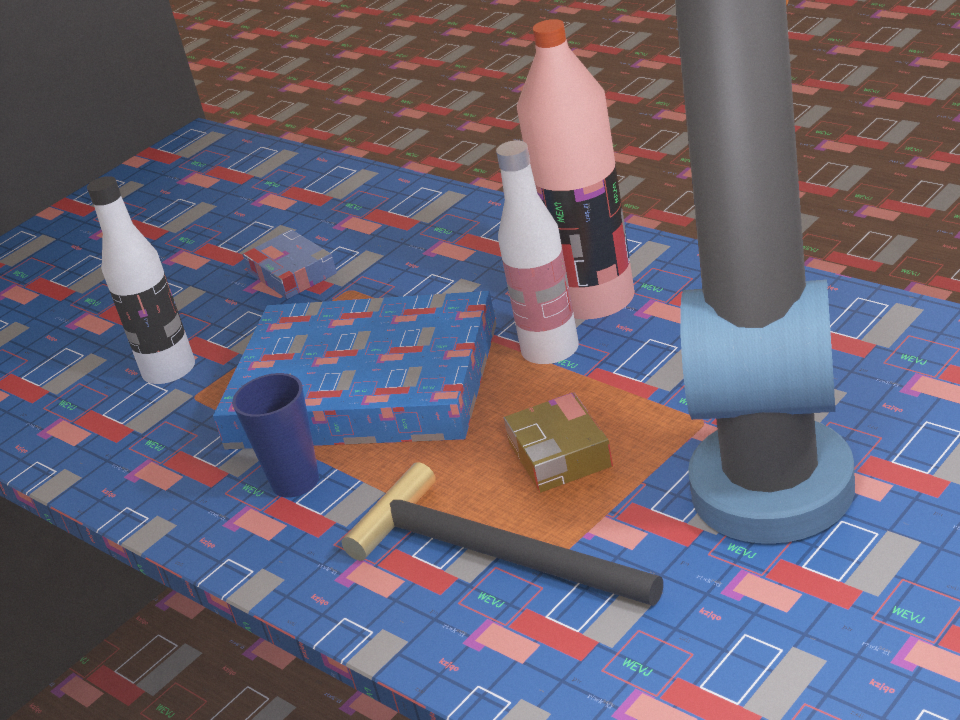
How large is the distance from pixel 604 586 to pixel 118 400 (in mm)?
643

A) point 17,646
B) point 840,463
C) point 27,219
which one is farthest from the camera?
point 17,646

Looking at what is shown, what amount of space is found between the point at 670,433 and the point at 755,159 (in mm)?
351

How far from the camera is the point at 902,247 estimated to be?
2830mm

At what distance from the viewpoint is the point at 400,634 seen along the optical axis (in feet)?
4.195

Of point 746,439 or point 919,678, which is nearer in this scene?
point 919,678

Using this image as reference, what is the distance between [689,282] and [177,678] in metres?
1.059

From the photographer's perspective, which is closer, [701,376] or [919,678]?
[919,678]

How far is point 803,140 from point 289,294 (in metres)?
1.766

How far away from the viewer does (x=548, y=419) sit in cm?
142.9

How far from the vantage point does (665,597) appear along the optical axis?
49.50 inches

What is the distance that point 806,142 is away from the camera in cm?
322.0

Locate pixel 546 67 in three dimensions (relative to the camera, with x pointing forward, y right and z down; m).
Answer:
(1.478, 0.064, -0.281)

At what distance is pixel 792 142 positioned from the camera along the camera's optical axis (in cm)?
117.6

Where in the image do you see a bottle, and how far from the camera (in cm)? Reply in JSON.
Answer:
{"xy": [533, 263], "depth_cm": 149.2}

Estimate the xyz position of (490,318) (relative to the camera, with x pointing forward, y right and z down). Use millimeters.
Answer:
(1610, 11, -43)

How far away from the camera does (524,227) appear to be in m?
1.477

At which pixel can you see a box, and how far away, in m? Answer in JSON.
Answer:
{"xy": [289, 263], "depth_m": 1.770}

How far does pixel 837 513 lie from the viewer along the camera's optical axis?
4.212 ft
